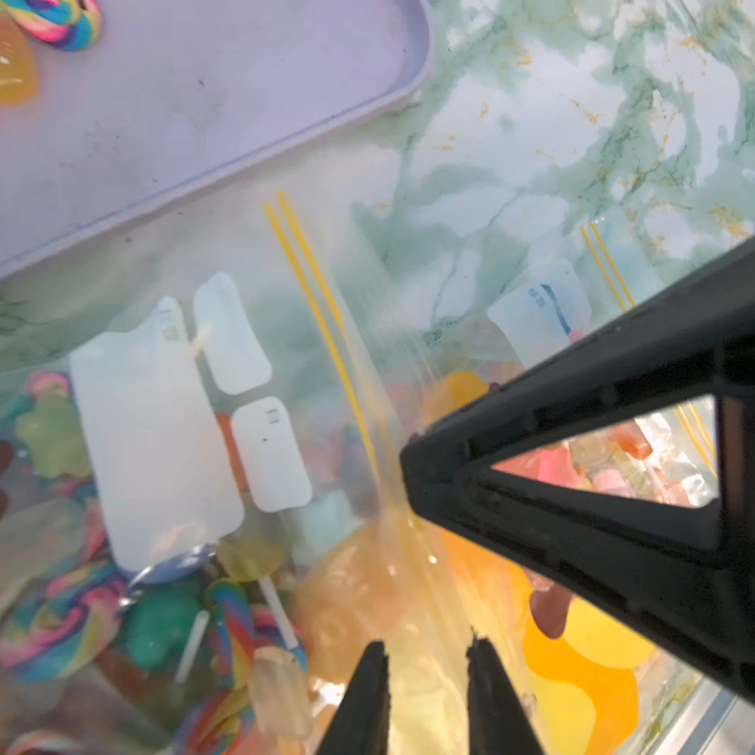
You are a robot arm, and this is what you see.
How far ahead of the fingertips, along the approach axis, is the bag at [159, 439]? 4.3 cm
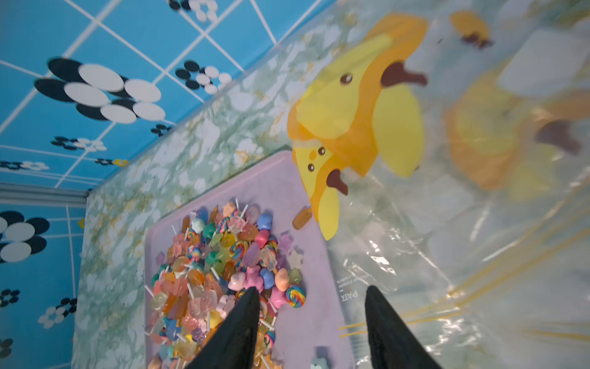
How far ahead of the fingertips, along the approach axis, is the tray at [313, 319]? 8.1 cm
